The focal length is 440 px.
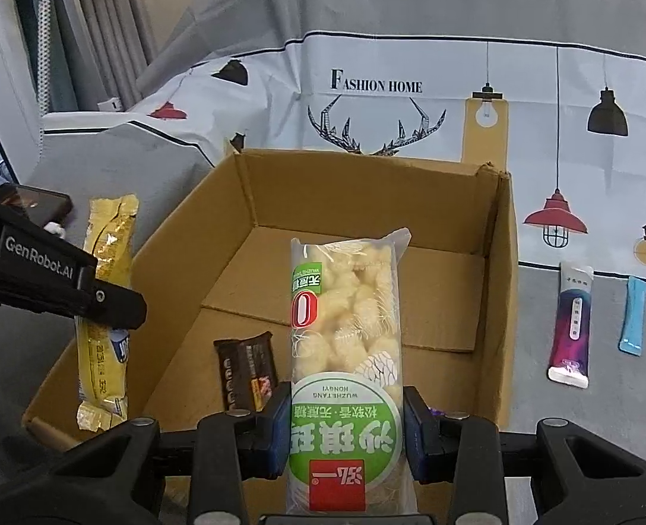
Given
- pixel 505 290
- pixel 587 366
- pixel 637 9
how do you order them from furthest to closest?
1. pixel 637 9
2. pixel 587 366
3. pixel 505 290

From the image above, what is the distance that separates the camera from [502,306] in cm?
27.4

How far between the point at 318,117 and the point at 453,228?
0.278m

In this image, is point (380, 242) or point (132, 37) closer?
point (380, 242)

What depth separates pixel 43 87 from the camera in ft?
2.130

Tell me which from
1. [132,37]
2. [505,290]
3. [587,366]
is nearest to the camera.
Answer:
[505,290]

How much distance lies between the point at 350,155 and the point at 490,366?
242 millimetres

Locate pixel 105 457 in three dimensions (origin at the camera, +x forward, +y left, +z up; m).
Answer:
(0.077, 0.046, -0.039)

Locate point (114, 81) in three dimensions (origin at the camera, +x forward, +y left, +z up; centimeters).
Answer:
(87.4, 47.9, 41.8)

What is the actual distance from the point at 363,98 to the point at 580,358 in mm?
431

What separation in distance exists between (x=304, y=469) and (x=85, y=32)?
0.882m

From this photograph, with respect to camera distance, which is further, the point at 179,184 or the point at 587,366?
the point at 179,184

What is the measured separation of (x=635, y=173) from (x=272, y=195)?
1.470 ft

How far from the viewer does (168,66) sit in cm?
70.4

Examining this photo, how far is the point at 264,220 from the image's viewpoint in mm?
504

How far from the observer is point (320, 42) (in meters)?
0.577

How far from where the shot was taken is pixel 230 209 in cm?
46.5

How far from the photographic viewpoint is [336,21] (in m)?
0.567

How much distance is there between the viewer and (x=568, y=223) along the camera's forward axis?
470mm

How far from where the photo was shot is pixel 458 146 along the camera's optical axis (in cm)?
55.1

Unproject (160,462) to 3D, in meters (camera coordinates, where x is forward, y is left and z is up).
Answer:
(0.083, 0.035, -0.042)

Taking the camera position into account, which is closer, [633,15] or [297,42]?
[633,15]

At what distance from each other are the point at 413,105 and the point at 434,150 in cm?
7.2
